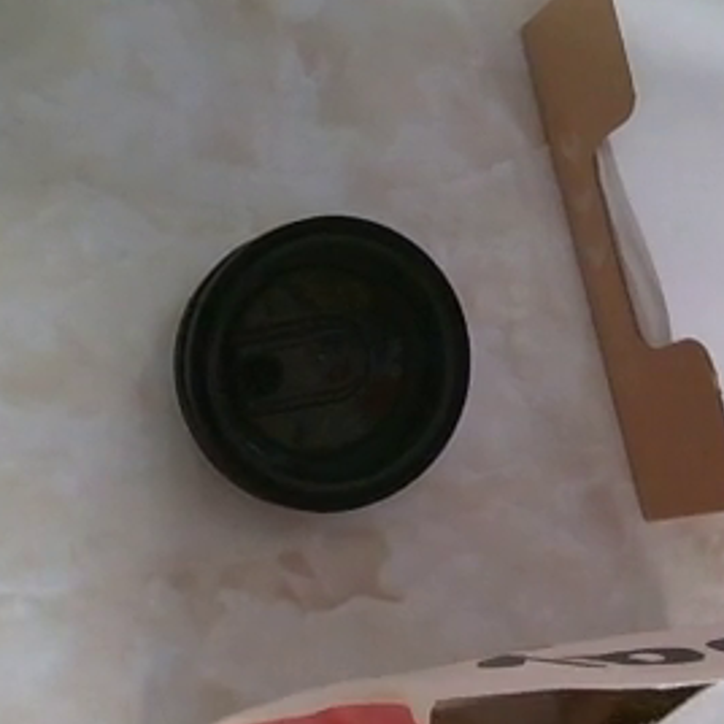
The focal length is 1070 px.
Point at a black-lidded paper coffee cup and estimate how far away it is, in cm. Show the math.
Pixel: (325, 360)
Edge pixels: (174, 364), (468, 364)
Span in pixels = 468 - 174 = 294 px
True span ≈ 9.4 cm
Depth = focal length × true span / span in pixels = 1070 × 9.4 / 294 = 34.2 cm
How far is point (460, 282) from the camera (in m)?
0.392
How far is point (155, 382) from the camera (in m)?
0.336
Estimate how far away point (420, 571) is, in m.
0.366
